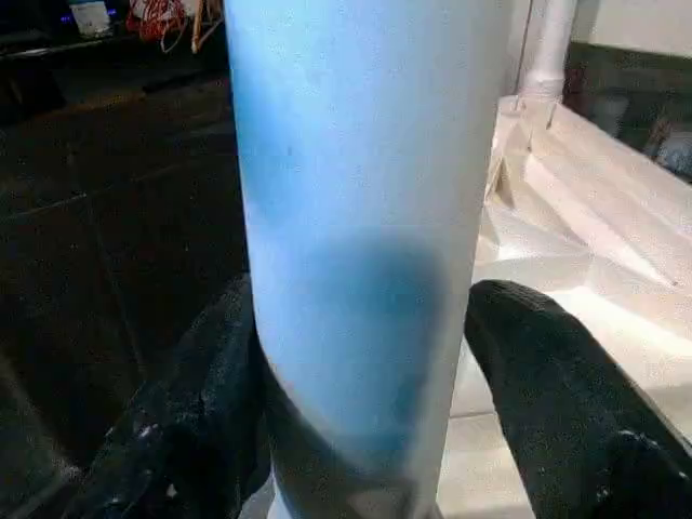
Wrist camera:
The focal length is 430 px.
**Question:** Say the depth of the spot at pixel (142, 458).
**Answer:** 5.4 cm.

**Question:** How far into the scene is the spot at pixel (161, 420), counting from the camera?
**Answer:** 5.8 cm.

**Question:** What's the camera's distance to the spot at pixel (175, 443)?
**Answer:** 5.7 cm.

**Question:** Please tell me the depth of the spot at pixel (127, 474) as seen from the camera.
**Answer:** 5.3 cm.

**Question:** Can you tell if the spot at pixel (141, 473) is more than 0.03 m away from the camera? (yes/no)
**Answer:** Yes.

